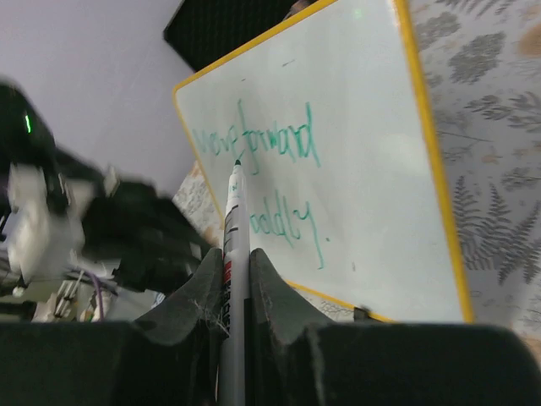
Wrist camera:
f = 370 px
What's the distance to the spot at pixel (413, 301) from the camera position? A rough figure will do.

31 centimeters

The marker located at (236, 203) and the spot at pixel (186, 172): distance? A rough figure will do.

87 centimeters

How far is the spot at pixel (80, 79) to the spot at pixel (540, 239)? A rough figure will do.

85 centimeters

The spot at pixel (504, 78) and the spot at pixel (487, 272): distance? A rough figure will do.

20 centimeters

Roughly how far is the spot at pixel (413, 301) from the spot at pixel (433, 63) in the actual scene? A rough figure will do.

31 centimeters

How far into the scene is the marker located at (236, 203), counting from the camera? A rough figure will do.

15 centimeters

